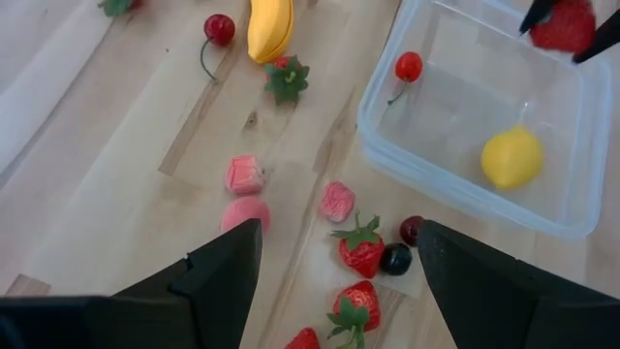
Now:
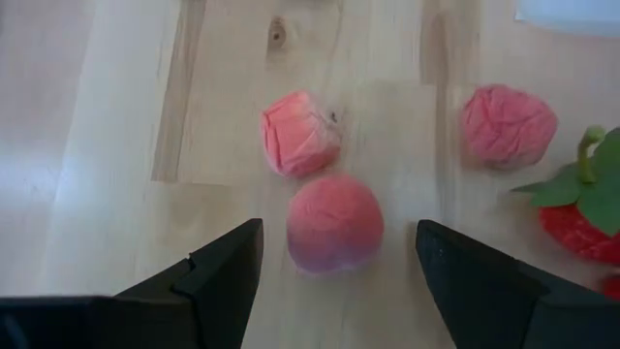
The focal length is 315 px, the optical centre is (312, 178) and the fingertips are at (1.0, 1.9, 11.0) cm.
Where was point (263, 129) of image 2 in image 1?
[229, 166]
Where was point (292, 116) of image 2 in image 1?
[244, 165]
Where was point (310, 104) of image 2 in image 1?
[254, 163]
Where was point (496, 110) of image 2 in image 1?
[331, 192]
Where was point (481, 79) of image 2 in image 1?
[340, 177]
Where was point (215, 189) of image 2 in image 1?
[192, 186]
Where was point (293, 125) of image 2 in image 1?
[243, 169]
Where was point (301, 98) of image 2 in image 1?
[251, 159]
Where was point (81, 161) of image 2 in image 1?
[115, 152]
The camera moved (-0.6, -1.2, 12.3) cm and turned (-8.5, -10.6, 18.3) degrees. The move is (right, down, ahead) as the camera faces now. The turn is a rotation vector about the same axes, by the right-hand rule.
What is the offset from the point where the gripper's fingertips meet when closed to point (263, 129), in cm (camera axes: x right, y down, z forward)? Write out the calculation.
In image 1: (229, 166)
Lens distortion: small
Without the rotation = (229, 166) rotated by (8.5, 10.6, -18.3) degrees = (281, 138)
Shift in x = 281 - 263 = 18 px
Pixels from centre = 281 - 312 = -31 px
Depth = (focal length * move right - pixels from centre * move ahead) / shift = (315 * (-0.6) - (-31) * 12.3) / 18 = (-189 - (-381.3)) / 18 = 192.3 / 18 = 10.7 cm
Right of the camera = (x - centre x) * depth / focal length = (263 - 312) * 10.7 / 315 = -1.7 cm
Down from the camera = (y - centre y) * depth / focal length = (129 - 178) * 10.7 / 315 = -1.7 cm
Offset = (right, down, depth) - fingertips = (-1.7, -1.7, 10.7) - (1.0, 1.9, 11.0) = (-2.7, -3.6, -0.3) cm
Is that point where the fingertips would close? no
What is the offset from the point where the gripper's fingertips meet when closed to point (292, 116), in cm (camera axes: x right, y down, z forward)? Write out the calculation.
In image 1: (244, 165)
Lens distortion: small, but the shift is too small to rely on once the turn is undone
Estimated depth ≈ 10.4 cm
Right of the camera = (x - centre x) * depth / focal length = (292 - 312) * 10.4 / 315 = -0.7 cm
Down from the camera = (y - centre y) * depth / focal length = (116 - 178) * 10.4 / 315 = -2.0 cm
Offset = (right, down, depth) - fingertips = (-0.7, -2.0, 10.4) - (1.0, 1.9, 11.0) = (-1.7, -3.9, -0.6) cm
Is that point where the fingertips would close? no
